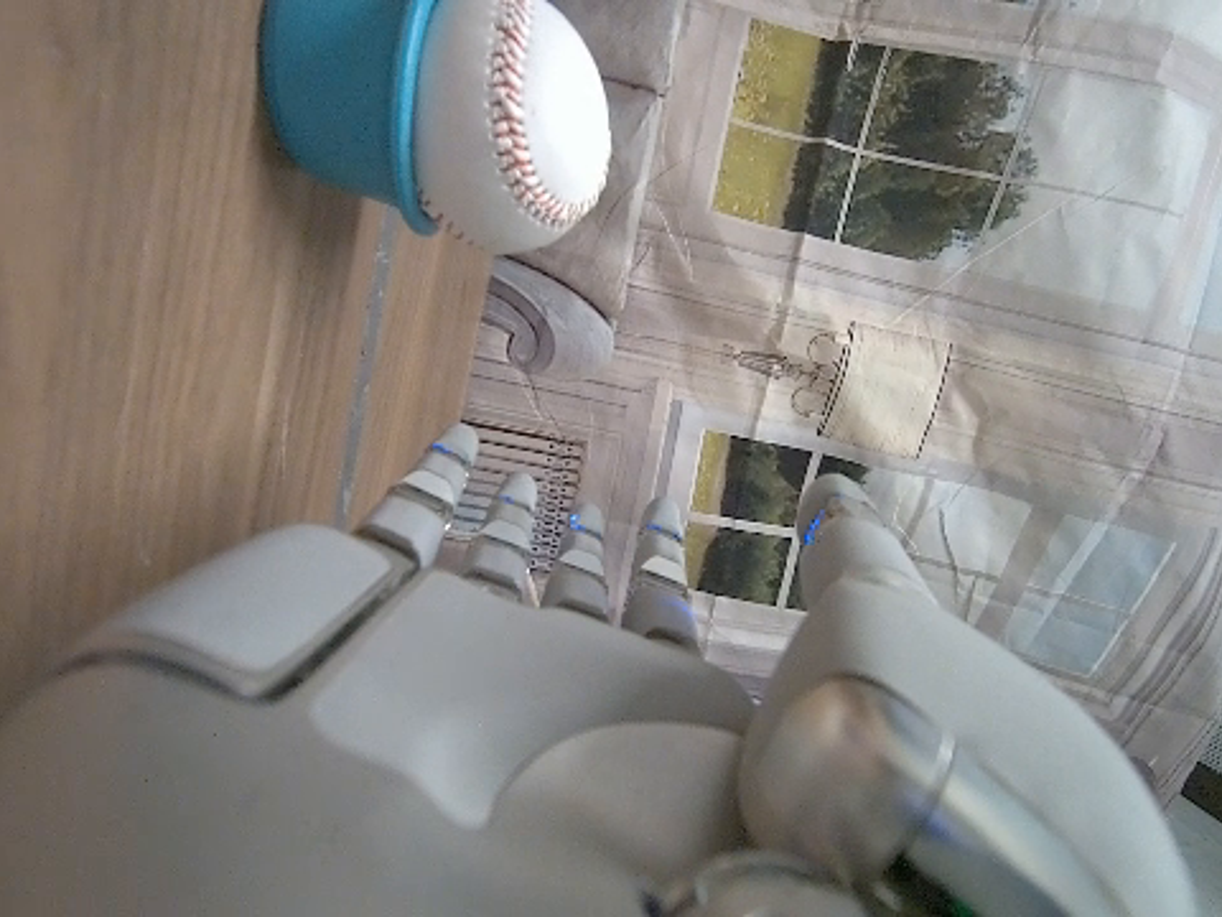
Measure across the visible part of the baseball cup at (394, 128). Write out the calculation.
Real size ≈ 10.3 cm
Opposite edges: (271, 128), (609, 128)
Size in the image = 609 - 271 = 338 px
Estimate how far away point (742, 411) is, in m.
0.590
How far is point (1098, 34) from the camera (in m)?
0.472
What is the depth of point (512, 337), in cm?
55.6
